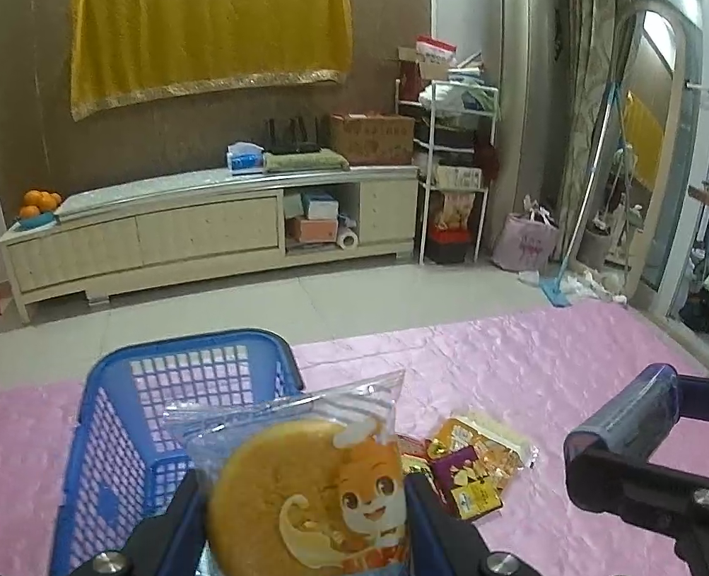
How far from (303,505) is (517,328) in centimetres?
63.2

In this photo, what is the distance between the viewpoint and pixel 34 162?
1.467 metres

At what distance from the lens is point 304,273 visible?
1782 millimetres

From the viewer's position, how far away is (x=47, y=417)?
42.4cm

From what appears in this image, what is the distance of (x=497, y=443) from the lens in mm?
420

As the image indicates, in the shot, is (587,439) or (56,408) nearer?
(587,439)

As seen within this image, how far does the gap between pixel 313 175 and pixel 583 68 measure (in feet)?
4.603

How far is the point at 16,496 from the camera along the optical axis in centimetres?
31.1

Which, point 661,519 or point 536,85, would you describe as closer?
point 661,519

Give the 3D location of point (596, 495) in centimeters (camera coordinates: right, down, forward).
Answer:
(7.8, 5.9, 10.9)

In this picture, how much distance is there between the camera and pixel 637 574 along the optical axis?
0.282 metres

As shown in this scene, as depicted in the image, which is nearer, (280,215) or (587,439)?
(587,439)

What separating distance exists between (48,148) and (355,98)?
1.384 meters

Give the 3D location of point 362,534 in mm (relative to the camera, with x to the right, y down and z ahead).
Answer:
(3, 58, 91)

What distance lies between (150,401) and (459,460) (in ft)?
0.994

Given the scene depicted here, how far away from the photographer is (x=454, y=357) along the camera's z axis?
582 millimetres

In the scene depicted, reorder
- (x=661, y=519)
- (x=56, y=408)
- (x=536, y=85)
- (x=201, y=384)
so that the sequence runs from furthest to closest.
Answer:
(x=536, y=85)
(x=56, y=408)
(x=201, y=384)
(x=661, y=519)

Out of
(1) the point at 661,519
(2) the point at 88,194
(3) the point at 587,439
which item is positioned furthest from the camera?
(2) the point at 88,194

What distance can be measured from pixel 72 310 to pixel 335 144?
1.278m

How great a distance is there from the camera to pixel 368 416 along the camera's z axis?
0.380ft

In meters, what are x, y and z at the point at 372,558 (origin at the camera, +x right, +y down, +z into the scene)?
(0.006, 0.063, 0.088)

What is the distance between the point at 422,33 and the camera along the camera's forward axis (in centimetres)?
183.7

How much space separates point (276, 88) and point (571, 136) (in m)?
1.380
